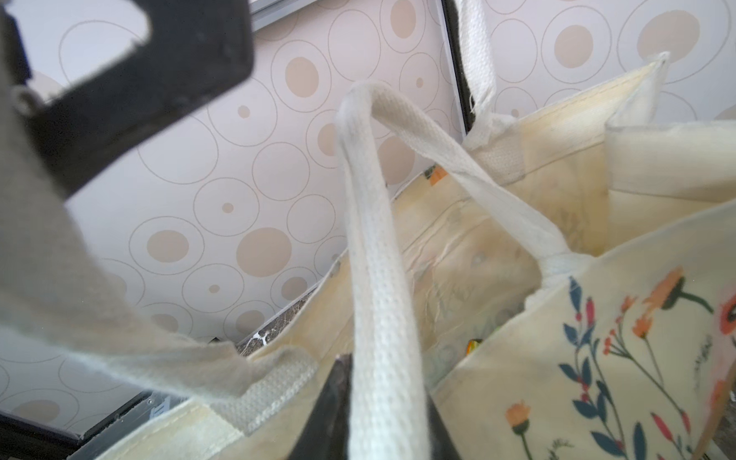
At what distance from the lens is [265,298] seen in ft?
2.004

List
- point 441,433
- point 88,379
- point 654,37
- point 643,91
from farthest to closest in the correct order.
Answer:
point 88,379 → point 654,37 → point 643,91 → point 441,433

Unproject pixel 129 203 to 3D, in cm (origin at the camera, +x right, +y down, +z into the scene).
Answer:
(-36.4, -3.9, 43.8)

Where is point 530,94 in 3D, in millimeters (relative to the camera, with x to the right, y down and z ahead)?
(310, -241, 515)

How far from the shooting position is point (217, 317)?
0.577 metres

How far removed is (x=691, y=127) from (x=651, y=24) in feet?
1.232

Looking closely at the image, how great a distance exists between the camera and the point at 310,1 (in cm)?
41.6

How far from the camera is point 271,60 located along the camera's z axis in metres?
0.448

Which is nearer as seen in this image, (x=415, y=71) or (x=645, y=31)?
(x=645, y=31)

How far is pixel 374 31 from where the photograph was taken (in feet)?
1.648

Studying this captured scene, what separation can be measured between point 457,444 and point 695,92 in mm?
502

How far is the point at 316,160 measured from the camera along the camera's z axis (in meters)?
0.545

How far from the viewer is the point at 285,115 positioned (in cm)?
48.9

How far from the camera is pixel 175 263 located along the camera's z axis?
50.1 centimetres

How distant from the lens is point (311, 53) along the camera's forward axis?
1.542ft

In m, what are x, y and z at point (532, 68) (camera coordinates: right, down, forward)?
(0.297, -0.271, 0.485)

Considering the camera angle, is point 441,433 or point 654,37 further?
point 654,37

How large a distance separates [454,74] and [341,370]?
664 millimetres

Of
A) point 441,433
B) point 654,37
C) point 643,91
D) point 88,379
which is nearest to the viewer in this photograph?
point 441,433

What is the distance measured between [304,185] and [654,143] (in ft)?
1.659

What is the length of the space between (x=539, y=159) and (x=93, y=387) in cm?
75.9

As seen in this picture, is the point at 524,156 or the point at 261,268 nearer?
the point at 524,156

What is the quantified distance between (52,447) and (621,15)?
1.089 m
